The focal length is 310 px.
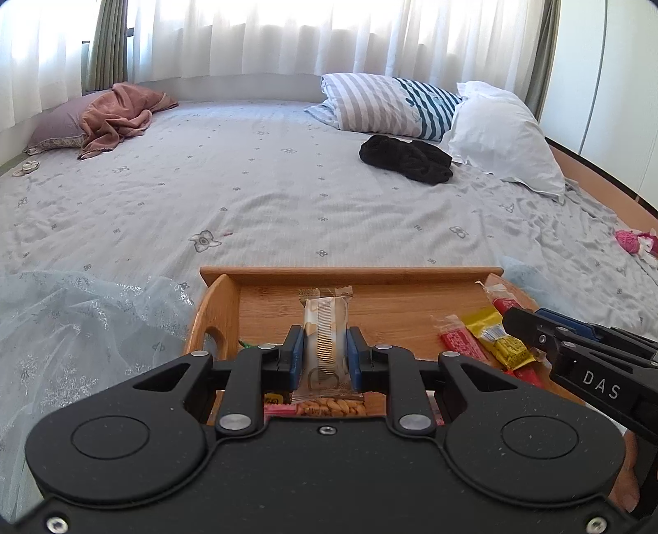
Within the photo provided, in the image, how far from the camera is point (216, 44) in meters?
1.12

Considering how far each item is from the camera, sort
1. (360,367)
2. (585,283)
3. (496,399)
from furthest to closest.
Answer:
(585,283) > (360,367) > (496,399)

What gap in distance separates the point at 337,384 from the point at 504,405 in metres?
0.08

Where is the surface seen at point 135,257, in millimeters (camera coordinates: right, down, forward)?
(-242, -2, 333)

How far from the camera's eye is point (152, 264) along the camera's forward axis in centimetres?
32.6

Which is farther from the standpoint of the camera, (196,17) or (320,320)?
(196,17)

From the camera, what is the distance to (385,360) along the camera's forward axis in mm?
101

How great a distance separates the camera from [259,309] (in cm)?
29.1

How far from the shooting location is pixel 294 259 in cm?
37.4

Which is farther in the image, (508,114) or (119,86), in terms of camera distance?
(119,86)

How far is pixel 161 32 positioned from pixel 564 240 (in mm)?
1777

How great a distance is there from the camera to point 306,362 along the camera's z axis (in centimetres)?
13.4

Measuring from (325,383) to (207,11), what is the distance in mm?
1618

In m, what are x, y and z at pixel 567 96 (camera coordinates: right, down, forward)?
(1.226, -0.831, 1.039)

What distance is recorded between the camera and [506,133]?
2.688 feet

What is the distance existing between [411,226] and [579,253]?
1.383ft

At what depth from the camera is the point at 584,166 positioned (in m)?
1.00

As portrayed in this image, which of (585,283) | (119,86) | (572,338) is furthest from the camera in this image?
(119,86)

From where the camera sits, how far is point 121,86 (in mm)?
909

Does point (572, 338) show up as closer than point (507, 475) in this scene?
No

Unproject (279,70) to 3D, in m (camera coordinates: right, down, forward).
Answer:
(-0.232, -0.905, 1.263)

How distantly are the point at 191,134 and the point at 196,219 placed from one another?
0.54 m

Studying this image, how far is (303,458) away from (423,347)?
25.1 cm
